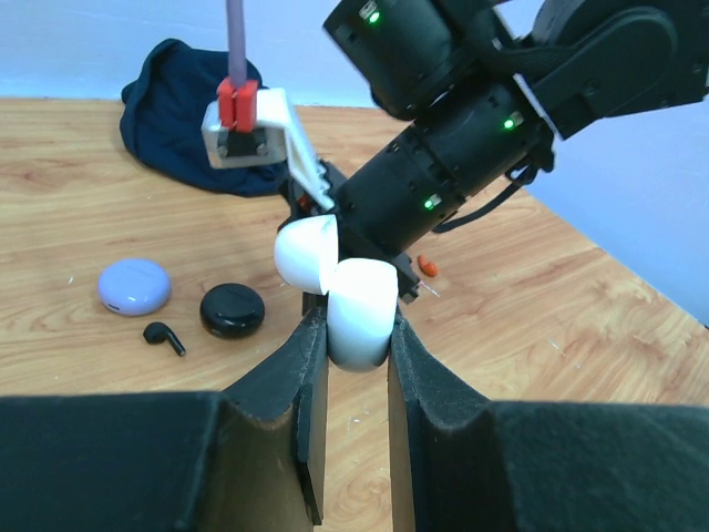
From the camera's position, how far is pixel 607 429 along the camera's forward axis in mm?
32

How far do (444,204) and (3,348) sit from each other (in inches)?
11.37

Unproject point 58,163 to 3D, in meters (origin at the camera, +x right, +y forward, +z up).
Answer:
(-0.295, 0.415, 0.103)

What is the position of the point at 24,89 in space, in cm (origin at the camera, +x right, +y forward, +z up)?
(-39.0, 49.6, 20.9)

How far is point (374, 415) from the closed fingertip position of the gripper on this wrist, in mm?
196

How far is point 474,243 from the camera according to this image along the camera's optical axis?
1.840 ft

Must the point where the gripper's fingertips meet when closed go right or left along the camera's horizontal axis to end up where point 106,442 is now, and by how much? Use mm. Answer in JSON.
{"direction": "left", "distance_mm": 18}

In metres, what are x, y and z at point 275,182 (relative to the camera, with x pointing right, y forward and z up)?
(-0.097, 0.490, 0.099)

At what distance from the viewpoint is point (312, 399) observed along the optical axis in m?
0.095

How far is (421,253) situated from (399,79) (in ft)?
0.991

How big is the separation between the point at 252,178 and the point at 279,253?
0.377 m

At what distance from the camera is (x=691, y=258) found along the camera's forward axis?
2.200 ft

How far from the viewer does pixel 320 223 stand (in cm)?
13.0

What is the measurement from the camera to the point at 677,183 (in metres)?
0.663

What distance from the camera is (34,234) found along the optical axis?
0.345 meters

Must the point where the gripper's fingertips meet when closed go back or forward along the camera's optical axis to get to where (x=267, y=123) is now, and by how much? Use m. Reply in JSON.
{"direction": "forward", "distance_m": 0.063}

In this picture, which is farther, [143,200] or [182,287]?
[143,200]

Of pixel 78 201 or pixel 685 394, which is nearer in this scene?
pixel 78 201

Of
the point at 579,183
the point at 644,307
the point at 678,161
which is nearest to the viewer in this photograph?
the point at 644,307

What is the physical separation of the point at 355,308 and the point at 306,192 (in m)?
0.134

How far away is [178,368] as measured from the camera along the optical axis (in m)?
0.300

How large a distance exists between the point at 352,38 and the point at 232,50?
0.059 metres

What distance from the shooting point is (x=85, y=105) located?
0.506 meters

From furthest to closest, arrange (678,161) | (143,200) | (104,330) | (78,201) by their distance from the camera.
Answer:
1. (678,161)
2. (143,200)
3. (78,201)
4. (104,330)

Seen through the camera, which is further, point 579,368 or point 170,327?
point 579,368

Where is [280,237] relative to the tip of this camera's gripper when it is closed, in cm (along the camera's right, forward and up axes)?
(-2.3, -2.0, 2.8)

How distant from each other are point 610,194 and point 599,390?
1.460ft
